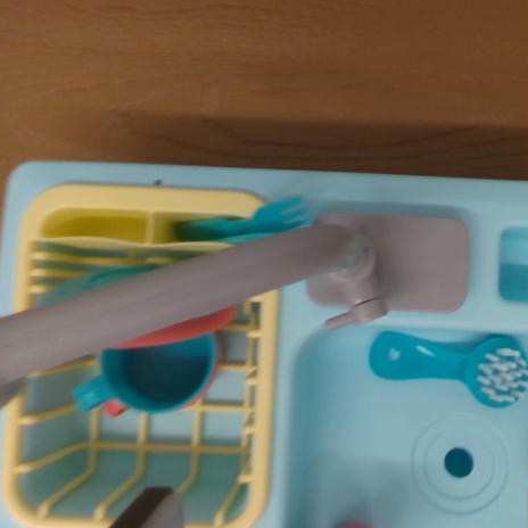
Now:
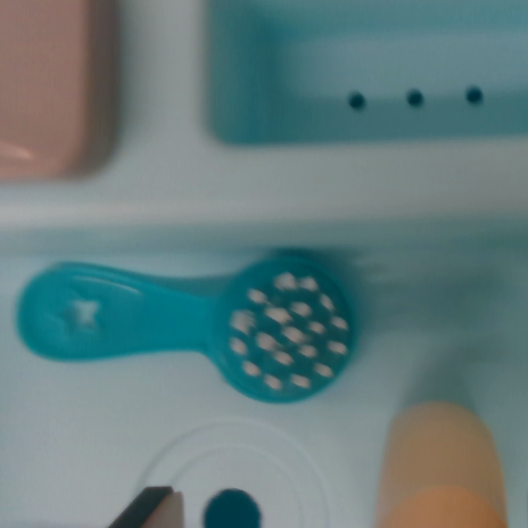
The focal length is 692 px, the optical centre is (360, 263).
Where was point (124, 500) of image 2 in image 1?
[408, 449]
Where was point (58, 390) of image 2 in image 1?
[379, 393]
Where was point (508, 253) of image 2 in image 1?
out of view
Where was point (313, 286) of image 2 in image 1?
[518, 354]
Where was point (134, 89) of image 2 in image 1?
[472, 276]
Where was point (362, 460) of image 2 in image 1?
[526, 438]
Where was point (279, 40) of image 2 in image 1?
[510, 241]
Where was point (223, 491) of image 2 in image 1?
[455, 447]
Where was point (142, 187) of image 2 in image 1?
[472, 315]
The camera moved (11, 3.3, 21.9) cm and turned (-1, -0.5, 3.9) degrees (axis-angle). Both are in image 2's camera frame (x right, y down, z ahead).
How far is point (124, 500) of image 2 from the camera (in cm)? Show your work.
Match in image 1: (408, 449)
Lens distortion: small
With the camera's turn undone = (408, 449) rotated by (1, 0.5, -3.9) degrees = (426, 432)
Disparity in x = 426 - 124 = 302 px
Pixels from centre = 426 - 360 = 66 px
Depth = (focal length * move right - pixels from centre * move ahead) / disparity = (692 * 11 - 66 * 21.9) / 302 = (7612 - 1445.4) / 302 = 6166.6 / 302 = 20.4 cm
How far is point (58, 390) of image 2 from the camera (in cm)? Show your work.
Match in image 1: (379, 393)
Lens distortion: small
With the camera's turn undone = (379, 393) rotated by (1, 0.5, -3.9) degrees = (393, 379)
Disparity in x = 393 - 58 = 335 px
Pixels from centre = 393 - 360 = 33 px
Depth = (focal length * move right - pixels from centre * move ahead) / disparity = (692 * 11 - 33 * 21.9) / 335 = (7612 - 722.7) / 335 = 6889.3 / 335 = 20.6 cm
